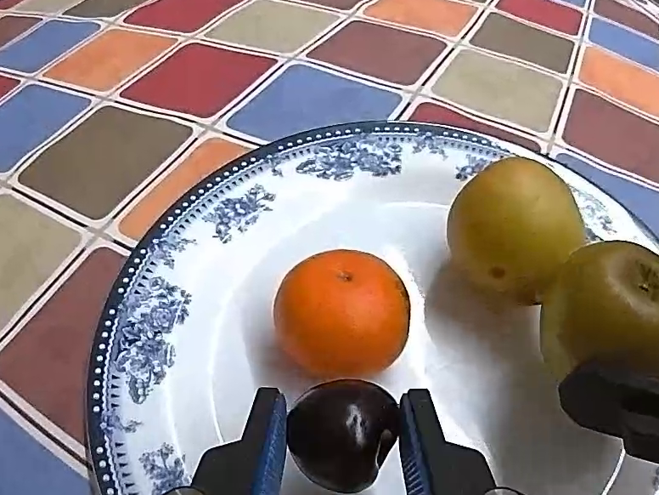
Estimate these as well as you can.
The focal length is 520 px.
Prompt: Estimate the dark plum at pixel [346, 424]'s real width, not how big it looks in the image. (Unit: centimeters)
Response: About 2.4 cm across.

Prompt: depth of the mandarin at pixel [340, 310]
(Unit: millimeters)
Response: It's roughly 140 mm from the lens.

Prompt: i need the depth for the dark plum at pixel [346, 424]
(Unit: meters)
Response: Roughly 0.111 m from the viewpoint.

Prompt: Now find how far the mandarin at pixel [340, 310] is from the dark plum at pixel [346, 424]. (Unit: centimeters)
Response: My estimate is 3.7 cm.

